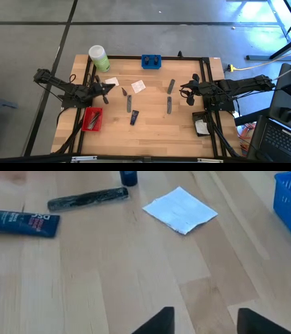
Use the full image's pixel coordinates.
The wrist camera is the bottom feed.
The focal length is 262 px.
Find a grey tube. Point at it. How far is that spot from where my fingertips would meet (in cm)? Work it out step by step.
Where the fingertips would meet: pixel (209, 319), depth ≈ 10.9 cm
Grey tube: pixel (17, 223), depth ≈ 35.9 cm
Forward = object depth − fingertip depth = 35.9 − 10.9 = 25.0 cm
Right of the fingertips ≈ -24.3 cm
Down from the fingertips ≈ -9.0 cm
Distance = √(forward² + right² + down²) = √(25.0² + (-24.3)² + (-9.0)²) = 36.0 cm
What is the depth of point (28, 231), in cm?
36.3
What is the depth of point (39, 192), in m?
0.428
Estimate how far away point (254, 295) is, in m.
0.332
